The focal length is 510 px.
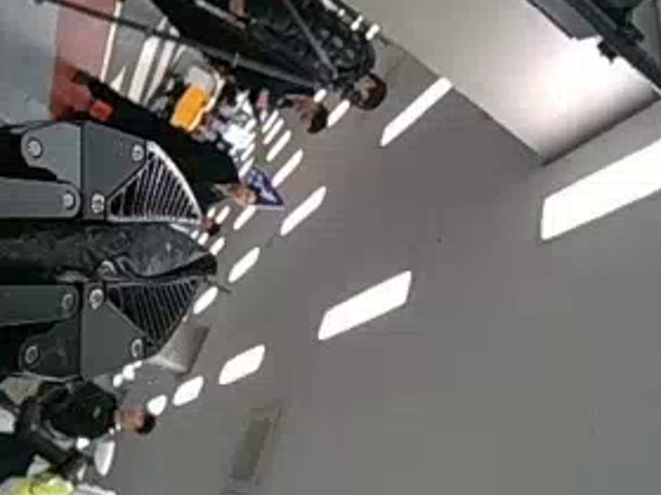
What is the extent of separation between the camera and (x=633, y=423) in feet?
5.351

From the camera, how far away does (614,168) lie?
7.637ft

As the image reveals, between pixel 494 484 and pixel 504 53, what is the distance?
1.932m

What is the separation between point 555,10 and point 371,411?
2360mm

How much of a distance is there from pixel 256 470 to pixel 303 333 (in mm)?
1211

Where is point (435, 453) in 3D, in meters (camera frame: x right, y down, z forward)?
(0.504, 0.988, 2.403)

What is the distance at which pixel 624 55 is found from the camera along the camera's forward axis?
57.62 inches

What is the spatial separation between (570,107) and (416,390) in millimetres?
1696

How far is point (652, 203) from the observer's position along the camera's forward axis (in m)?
2.034

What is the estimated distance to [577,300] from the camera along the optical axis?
6.947ft

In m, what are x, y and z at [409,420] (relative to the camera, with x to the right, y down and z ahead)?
(0.427, 0.931, 2.709)

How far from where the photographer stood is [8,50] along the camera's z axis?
269.6 centimetres

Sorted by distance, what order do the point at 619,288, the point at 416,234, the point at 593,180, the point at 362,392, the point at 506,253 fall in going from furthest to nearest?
1. the point at 416,234
2. the point at 362,392
3. the point at 506,253
4. the point at 593,180
5. the point at 619,288

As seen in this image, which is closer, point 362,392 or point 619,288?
point 619,288

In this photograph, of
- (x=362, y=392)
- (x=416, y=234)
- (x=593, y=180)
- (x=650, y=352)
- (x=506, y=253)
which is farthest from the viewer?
(x=416, y=234)

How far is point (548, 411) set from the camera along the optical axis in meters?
1.957

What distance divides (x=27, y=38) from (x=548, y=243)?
294.7cm

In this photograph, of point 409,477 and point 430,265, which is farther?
point 430,265

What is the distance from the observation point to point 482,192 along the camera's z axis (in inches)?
129.43

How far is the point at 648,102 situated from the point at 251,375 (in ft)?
13.917

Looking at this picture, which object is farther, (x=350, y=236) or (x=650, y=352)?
(x=350, y=236)

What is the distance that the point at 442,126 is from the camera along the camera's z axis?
441.8cm

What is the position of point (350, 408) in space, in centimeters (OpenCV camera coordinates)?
(13.4, 104.3, 328.1)
